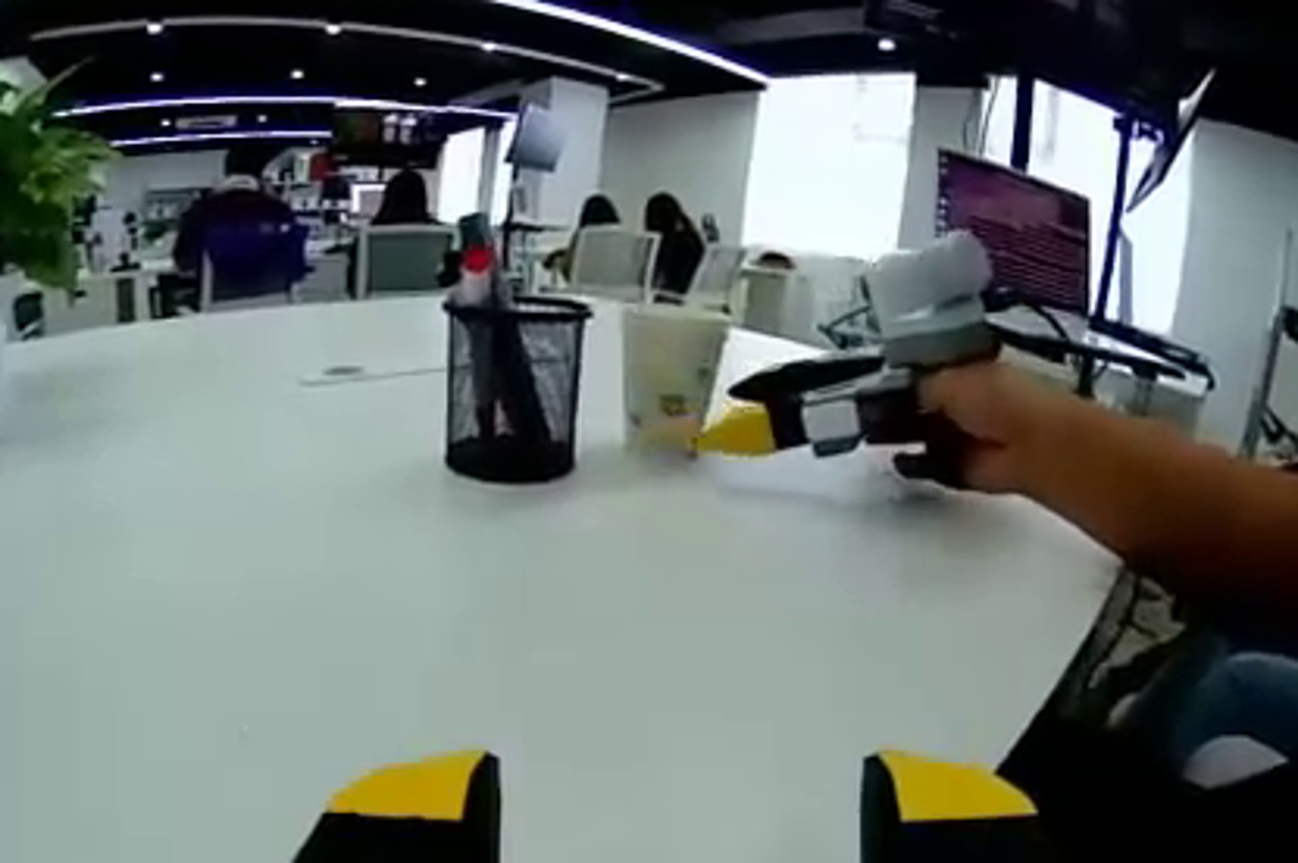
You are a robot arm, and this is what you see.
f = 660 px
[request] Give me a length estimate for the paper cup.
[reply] roughly 9.3 centimetres
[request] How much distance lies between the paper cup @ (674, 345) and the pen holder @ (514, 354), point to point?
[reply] roughly 10.7 centimetres
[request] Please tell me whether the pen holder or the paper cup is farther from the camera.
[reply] the paper cup
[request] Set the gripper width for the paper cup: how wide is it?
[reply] roughly 5.7 centimetres
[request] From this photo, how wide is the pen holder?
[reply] roughly 7.5 centimetres
